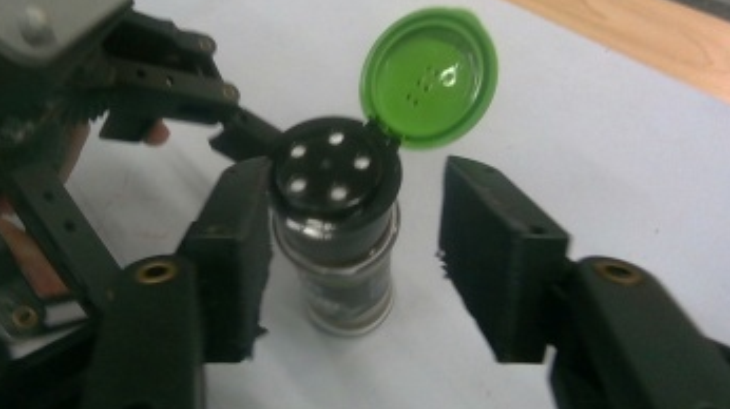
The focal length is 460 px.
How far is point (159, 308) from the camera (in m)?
0.060
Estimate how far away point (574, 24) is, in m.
0.328
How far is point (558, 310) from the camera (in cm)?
7.1
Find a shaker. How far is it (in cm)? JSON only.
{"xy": [340, 254], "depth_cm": 13.3}
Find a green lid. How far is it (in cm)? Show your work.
Pixel: (429, 76)
Opposite edges: (389, 131), (476, 15)
Apparent size = √((476 - 389)² + (131 - 15)²) = 145 px
Real size ≈ 3.9 cm
Distance = focal length · real size / apparent size = 460 · 3.9 / 145 = 12.4 cm
